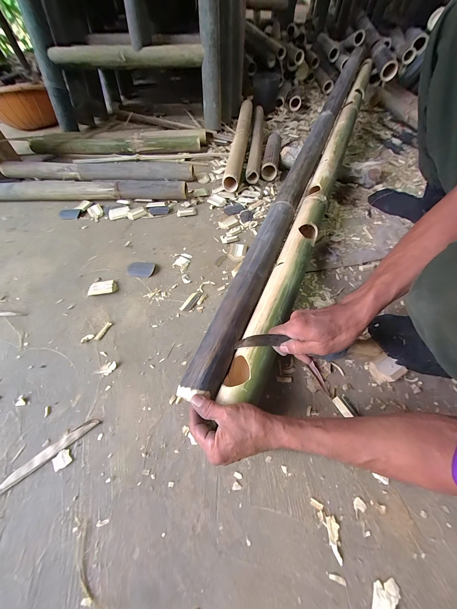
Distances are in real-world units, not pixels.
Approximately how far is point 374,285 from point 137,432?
1.467 ft

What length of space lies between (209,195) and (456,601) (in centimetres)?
92.8

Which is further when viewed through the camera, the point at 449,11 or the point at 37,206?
the point at 37,206

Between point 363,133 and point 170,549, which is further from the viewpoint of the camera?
point 363,133

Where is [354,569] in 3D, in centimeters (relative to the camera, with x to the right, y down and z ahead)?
(16.7, 35.1, 28.3)

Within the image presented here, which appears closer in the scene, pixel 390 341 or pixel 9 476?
pixel 9 476

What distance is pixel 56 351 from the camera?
0.440 m

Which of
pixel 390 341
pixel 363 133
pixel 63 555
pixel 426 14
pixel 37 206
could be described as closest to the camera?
pixel 63 555

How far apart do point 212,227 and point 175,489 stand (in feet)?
1.959

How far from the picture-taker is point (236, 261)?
0.563m

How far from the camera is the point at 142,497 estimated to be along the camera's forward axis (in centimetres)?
32.3

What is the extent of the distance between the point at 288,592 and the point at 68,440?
38.1 centimetres

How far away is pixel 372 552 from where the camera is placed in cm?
29.1

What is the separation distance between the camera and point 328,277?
1.781 ft

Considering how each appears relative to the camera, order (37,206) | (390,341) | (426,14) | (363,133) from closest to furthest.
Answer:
(390,341), (37,206), (363,133), (426,14)

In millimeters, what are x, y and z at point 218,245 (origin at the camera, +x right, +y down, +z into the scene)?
(-28, -163, 592)

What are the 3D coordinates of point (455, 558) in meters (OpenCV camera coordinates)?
(0.305, 0.341, 0.287)

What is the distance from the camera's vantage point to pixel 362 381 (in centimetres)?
41.0

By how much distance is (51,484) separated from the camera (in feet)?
1.076

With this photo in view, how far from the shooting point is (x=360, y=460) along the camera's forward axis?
0.263 m

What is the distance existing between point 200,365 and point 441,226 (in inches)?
15.55

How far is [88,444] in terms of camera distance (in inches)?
14.06

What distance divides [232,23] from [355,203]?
0.840m
